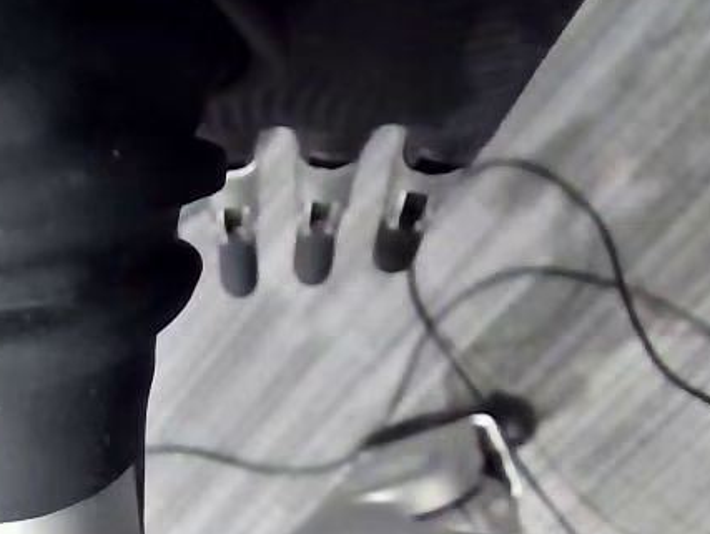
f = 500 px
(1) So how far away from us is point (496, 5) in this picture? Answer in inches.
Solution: 3.1
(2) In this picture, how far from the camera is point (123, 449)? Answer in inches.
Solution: 2.5
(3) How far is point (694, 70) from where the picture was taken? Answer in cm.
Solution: 55.4
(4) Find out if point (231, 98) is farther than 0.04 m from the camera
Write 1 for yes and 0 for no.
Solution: 1
